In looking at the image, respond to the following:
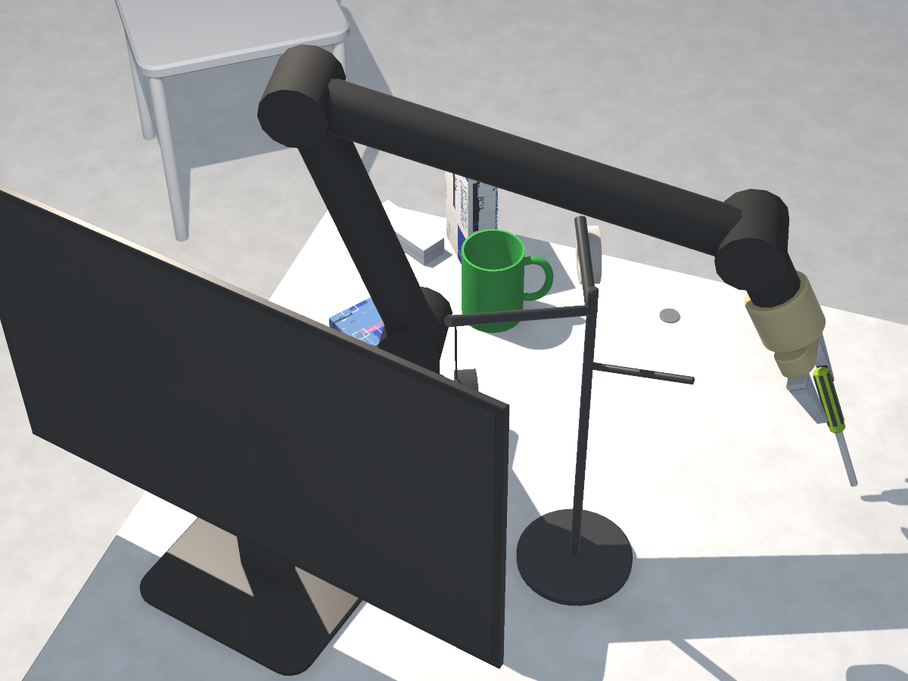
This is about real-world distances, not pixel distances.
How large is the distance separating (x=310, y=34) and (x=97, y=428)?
1710 mm

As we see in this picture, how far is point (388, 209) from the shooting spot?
2171mm

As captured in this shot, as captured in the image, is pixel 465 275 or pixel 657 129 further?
pixel 657 129

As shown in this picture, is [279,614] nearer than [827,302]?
Yes

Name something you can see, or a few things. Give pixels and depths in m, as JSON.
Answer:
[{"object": "mug", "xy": [497, 275], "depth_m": 1.973}, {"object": "screwdriver", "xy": [834, 416], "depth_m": 1.807}]

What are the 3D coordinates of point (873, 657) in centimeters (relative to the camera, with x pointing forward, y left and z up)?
(169.3, -43.9, -33.1)

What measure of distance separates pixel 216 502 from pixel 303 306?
1.450ft

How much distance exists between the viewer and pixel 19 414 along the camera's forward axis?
317.3 centimetres

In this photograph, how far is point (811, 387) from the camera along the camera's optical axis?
1740 mm

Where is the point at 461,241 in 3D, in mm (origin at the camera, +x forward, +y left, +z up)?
(2100, -10, 128)

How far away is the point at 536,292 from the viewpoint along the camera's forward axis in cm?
204.8

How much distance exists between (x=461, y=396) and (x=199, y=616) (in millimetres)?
525

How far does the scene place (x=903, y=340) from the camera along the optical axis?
79.74 inches

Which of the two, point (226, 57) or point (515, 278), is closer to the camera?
point (515, 278)

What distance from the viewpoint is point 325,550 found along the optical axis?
5.366ft

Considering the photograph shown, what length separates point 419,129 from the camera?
5.312 ft

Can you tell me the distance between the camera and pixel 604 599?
174.4 cm

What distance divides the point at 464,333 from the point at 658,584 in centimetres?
44.4
